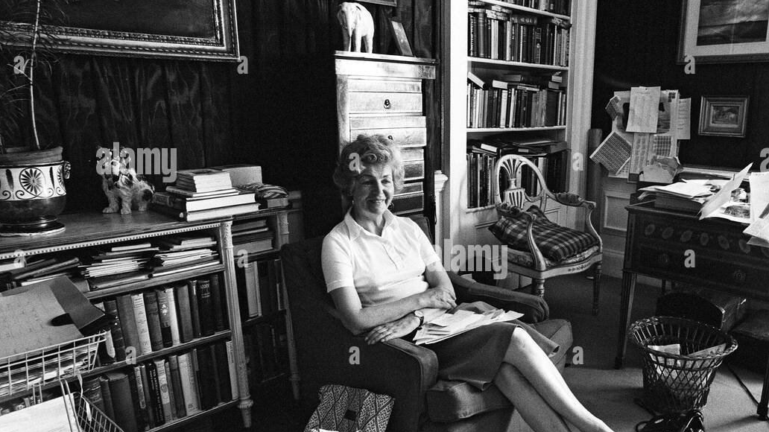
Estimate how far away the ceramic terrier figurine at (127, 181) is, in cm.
223.2
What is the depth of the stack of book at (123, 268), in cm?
201.8
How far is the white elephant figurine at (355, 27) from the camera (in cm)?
267.4
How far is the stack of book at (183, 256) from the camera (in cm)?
218.2
